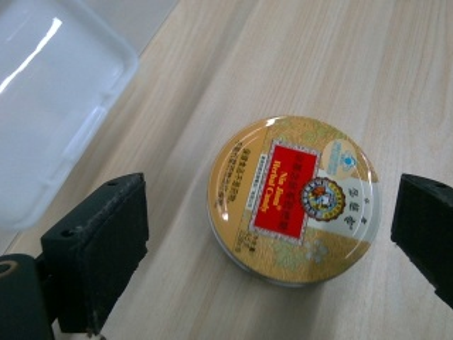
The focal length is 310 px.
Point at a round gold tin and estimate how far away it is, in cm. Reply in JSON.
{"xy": [290, 190], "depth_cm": 12.3}
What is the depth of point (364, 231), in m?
0.117
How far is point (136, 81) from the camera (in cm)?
17.2
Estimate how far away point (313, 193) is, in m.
0.123
